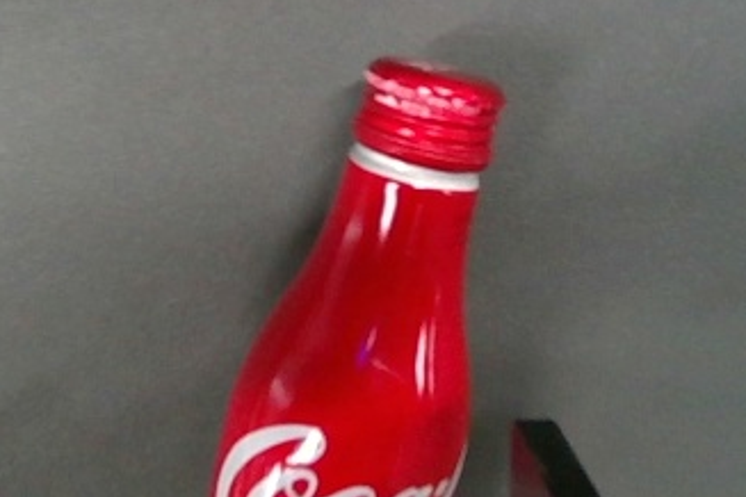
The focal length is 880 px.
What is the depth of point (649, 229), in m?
0.21
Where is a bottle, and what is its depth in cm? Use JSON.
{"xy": [345, 432], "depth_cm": 16.5}
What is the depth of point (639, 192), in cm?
20.5
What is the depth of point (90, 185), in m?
0.21
